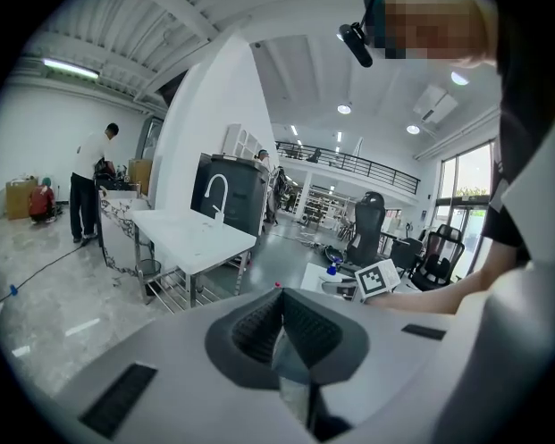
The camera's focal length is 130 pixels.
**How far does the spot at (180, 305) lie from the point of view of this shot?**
approx. 92.3 cm

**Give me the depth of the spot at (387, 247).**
approx. 266.0 cm

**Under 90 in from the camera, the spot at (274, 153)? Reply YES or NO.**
NO

